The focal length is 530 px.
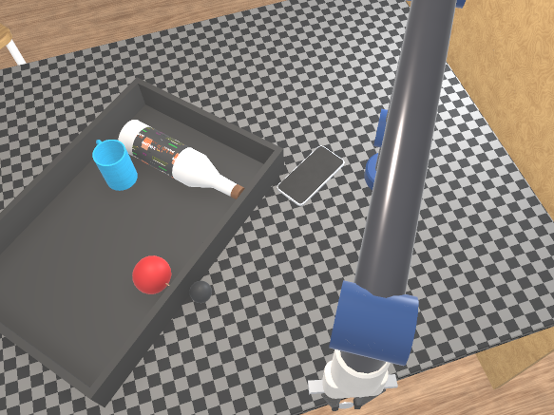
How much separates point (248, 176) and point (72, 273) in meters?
0.417

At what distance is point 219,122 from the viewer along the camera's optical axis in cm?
116.5

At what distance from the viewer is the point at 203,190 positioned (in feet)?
3.815

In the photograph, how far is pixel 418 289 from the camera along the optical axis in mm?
1031

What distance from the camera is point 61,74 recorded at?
4.467 ft

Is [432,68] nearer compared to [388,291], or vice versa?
[388,291]

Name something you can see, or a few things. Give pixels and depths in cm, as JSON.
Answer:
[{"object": "bottle", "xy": [174, 159], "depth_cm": 111.9}, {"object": "ball", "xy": [200, 292], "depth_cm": 100.0}, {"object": "phone", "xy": [310, 176], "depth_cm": 116.6}, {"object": "mug", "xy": [116, 172], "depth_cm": 111.4}]

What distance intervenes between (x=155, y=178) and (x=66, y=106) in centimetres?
32.3

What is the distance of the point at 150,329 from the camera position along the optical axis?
3.129ft

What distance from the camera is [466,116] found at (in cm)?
124.7

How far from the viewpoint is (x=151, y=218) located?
1130mm

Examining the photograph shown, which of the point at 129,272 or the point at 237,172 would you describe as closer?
the point at 129,272

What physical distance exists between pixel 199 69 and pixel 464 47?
0.640 meters

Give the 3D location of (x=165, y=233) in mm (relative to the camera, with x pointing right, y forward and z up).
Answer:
(-232, 1111, -54)

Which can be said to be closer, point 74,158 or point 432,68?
point 432,68

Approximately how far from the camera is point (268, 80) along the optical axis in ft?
4.355

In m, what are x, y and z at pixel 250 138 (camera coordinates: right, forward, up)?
(-0.057, 1.141, 0.147)

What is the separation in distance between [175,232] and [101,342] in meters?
0.261
